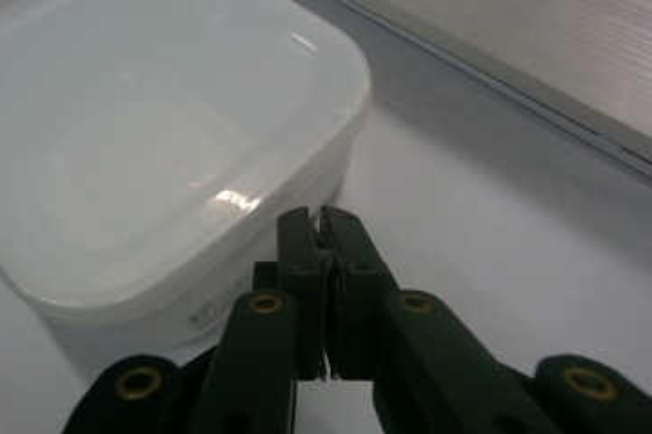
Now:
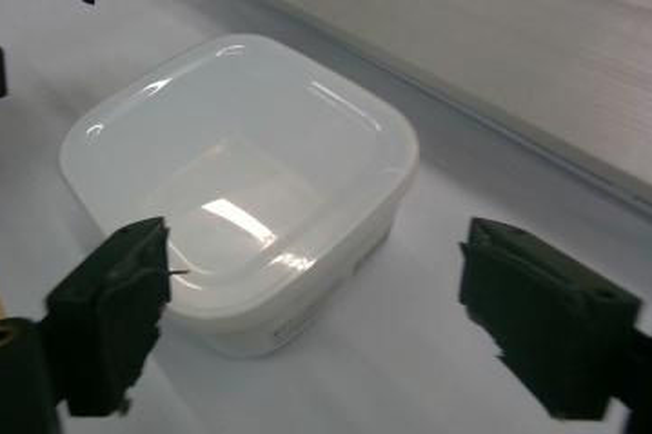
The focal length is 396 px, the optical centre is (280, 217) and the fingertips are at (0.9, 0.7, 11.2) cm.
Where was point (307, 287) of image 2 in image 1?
[225, 258]
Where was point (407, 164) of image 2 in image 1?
[356, 102]
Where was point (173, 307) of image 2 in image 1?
[34, 295]
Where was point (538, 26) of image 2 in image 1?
out of view
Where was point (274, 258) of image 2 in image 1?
[186, 219]
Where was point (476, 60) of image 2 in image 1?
out of view
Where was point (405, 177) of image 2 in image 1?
[353, 116]
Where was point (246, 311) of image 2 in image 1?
[131, 296]
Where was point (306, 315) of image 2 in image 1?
[233, 294]
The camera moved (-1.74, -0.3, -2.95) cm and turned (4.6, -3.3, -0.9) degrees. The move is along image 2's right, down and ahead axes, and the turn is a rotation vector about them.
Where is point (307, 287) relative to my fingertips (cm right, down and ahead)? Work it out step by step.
Same point in image 1: (225, 258)
Lens distortion: small
Corrected for the turn = (225, 258) rotated by (-4.6, 3.3, 0.9) degrees = (247, 289)
Shift in x = 247 - 307 = -60 px
Pixels from centre = 247 - 280 = -33 px
Depth = (focal length * move right - pixels from centre * move ahead) / shift = (396 * (-1.74) - (-33) * (-2.95)) / (-60) = (-689.04 - 97.35) / (-60) = -786.39 / (-60) = 13.1 cm
Right of the camera = (x - centre x) * depth / focal length = (307 - 280) * 13.1 / 396 = 0.9 cm
Down from the camera = (y - centre y) * depth / focal length = (287 - 217) * 13.1 / 396 = 2.3 cm
Offset = (right, down, depth) - fingertips = (0.9, 2.3, 13.1) - (0.9, 0.7, 11.2) = (0.0, 1.6, 1.9) cm
Between the fingers? no
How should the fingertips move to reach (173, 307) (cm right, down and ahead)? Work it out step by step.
Same point in image 1: (34, 295)
Lens distortion: small
Corrected for the turn = (34, 295) rotated by (-4.6, 3.3, 0.9) degrees = (59, 322)
Shift in x = 59 - 173 = -114 px
Pixels from centre = 59 - 280 = -221 px
Depth = (focal length * move right - pixels from centre * move ahead) / shift = (396 * (-1.74) - (-221) * (-2.95)) / (-114) = (-689.04 - 651.95) / (-114) = -1340.99 / (-114) = 11.8 cm
Right of the camera = (x - centre x) * depth / focal length = (173 - 280) * 11.8 / 396 = -3.2 cm
Down from the camera = (y - centre y) * depth / focal length = (307 - 217) * 11.8 / 396 = 2.7 cm
Offset = (right, down, depth) - fingertips = (-3.2, 2.7, 11.8) - (0.9, 0.7, 11.2) = (-4.1, 2.0, 0.6) cm
Between the fingers? no
